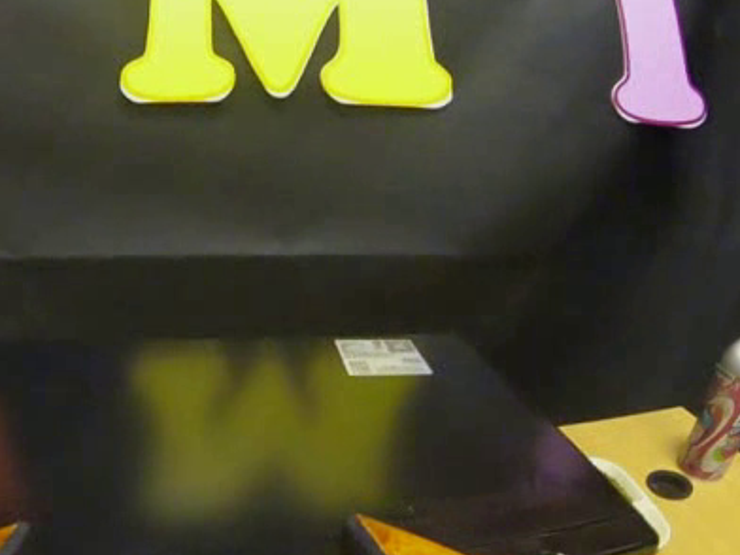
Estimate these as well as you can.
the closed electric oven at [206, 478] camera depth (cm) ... 19.4
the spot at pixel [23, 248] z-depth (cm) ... 45.9
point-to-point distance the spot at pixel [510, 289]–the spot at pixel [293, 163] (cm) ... 26.9
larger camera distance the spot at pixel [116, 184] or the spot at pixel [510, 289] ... spot at pixel [510, 289]
